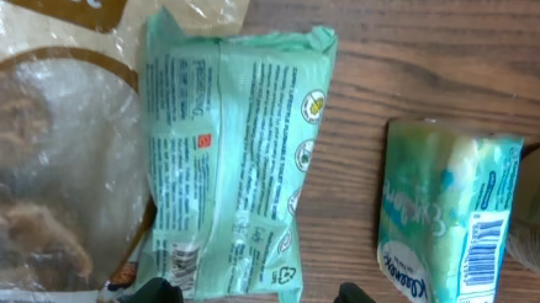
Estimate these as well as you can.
Which half of the photo should I crop off to keep the brown Panitee snack pouch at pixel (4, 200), right or left?
right
After swapping the positions of the teal packet at pixel (232, 89) and the brown Panitee snack pouch in an editor, which side of the teal packet at pixel (232, 89) is the brown Panitee snack pouch on, right or left?
right
